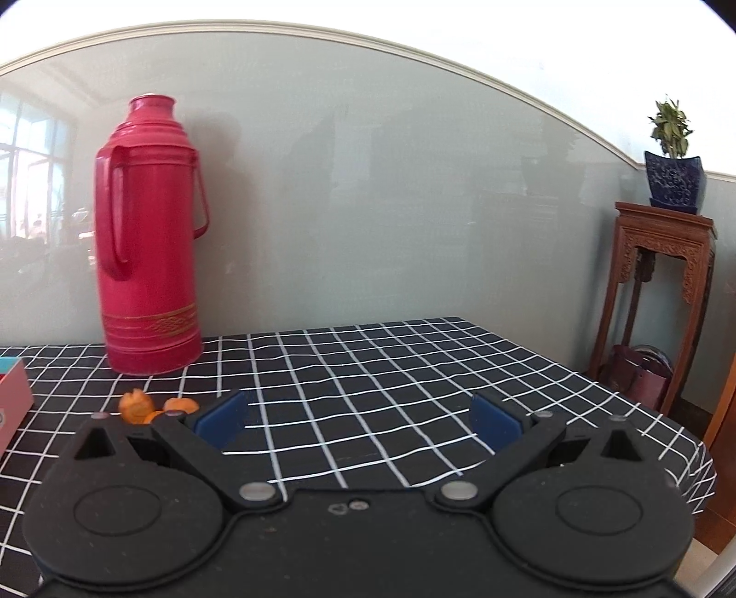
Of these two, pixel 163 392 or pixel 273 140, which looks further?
pixel 273 140

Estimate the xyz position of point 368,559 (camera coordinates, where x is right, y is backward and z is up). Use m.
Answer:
(0.001, -0.041, -0.036)

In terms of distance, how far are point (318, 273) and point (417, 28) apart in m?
0.557

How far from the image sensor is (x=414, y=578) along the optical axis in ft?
0.120

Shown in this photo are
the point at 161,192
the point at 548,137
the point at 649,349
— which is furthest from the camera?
the point at 649,349

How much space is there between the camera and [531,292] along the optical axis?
2.560 ft

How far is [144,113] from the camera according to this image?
309 millimetres

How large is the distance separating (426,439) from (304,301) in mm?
344

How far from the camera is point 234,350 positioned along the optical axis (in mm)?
464

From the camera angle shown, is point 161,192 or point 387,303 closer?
point 161,192

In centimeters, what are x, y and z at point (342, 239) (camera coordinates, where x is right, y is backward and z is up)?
(-2.9, -57.2, 12.3)

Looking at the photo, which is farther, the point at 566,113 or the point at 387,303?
the point at 566,113

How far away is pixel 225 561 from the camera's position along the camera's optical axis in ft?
0.123

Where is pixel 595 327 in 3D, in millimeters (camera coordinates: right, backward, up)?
(806, -964, -53)

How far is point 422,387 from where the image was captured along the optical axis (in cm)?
39.3

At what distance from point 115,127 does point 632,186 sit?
150.9 cm

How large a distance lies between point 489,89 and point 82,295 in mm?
890

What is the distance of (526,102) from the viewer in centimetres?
64.1

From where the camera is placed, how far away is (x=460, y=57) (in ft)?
1.865

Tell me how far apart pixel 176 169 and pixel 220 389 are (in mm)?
263

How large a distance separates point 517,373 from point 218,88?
0.626 metres

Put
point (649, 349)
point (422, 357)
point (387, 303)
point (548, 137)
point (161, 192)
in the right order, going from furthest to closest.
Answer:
point (649, 349) → point (548, 137) → point (387, 303) → point (422, 357) → point (161, 192)

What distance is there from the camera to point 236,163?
47.4cm
